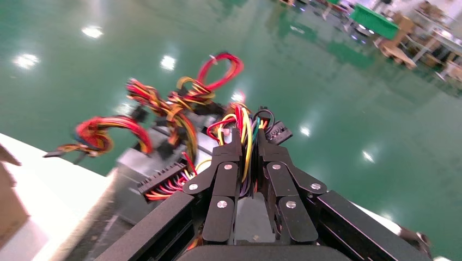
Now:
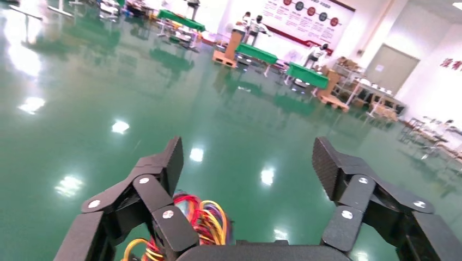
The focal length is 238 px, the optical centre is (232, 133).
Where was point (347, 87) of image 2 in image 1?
[420, 40]
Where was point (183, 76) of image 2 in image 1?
[235, 11]
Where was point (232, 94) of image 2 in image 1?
[284, 36]
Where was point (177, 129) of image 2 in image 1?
[225, 66]
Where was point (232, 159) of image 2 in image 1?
[274, 99]
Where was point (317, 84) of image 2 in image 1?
[383, 33]
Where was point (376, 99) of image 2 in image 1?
[454, 59]
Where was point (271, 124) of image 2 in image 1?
[320, 71]
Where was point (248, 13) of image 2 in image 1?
out of view
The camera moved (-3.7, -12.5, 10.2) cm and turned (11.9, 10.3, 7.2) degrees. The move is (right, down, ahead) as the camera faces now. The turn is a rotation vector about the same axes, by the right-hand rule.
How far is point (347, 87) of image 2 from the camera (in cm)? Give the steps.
In image 1: (420, 40)
Lens distortion: small
Corrected for the turn = (420, 40) rotated by (-11.9, -10.3, -7.2) degrees = (342, 84)
Shift in x = 342 - 347 = -5 px, too small to triangulate
Depth by eye ≈ 615.1 cm
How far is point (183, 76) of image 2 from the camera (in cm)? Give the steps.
In image 1: (235, 11)
Lens distortion: small
Corrected for the turn = (235, 11) rotated by (-11.9, -10.3, -7.2) degrees = (182, 70)
Shift in y = 70 - 76 = -6 px, too small to triangulate
Depth by eye ≈ 397.6 cm
